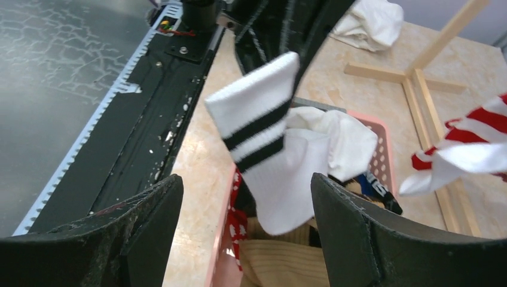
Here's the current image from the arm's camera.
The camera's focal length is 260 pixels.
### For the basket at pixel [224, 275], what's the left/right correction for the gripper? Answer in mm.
32 left

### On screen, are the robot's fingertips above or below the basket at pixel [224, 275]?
above

